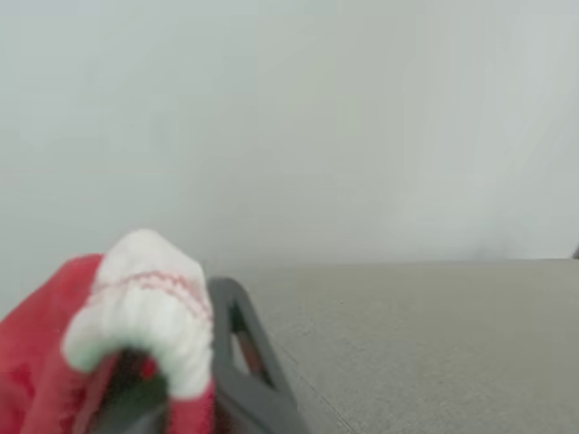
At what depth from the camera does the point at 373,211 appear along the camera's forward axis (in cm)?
102.3

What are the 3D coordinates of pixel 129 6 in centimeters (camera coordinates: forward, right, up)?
(57.0, -15.2, 20.1)

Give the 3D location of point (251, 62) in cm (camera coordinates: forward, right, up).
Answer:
(70.6, -4.6, 17.6)

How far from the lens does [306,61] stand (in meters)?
0.764

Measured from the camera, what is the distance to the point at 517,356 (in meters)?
0.671

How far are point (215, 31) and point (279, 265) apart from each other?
15.52 inches

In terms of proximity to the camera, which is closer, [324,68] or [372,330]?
[372,330]

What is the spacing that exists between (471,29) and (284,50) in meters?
0.355

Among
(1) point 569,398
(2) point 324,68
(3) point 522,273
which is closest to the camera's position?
(1) point 569,398

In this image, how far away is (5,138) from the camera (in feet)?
1.782

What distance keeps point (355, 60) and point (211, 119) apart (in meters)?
0.225

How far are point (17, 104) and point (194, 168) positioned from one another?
23.4 cm

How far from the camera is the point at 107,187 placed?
65.0cm

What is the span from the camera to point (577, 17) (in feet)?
3.732

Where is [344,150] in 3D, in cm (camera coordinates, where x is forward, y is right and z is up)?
(89.6, 7.4, 9.3)

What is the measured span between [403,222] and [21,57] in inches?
29.18

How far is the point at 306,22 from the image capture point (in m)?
0.734

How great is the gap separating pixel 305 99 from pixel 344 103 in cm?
7.3

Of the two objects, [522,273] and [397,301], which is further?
[522,273]

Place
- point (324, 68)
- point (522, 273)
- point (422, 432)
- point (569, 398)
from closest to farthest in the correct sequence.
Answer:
point (422, 432) → point (569, 398) → point (324, 68) → point (522, 273)

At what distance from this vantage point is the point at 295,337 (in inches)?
23.38

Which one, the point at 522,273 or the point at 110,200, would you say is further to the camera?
the point at 522,273

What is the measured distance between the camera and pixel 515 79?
110.6 centimetres
